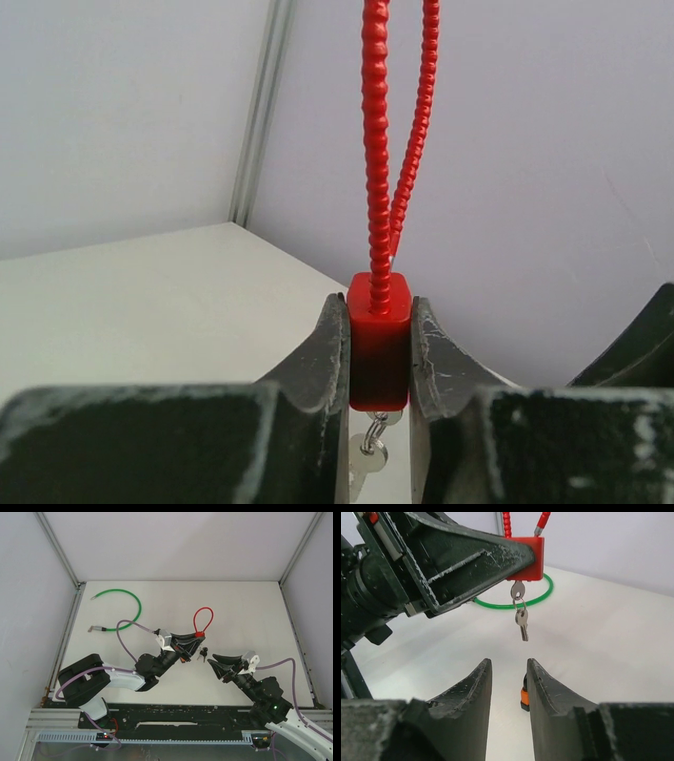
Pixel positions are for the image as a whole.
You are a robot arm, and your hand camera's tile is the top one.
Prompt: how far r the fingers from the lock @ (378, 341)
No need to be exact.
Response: The lock @ (378, 341) is 3 cm away.

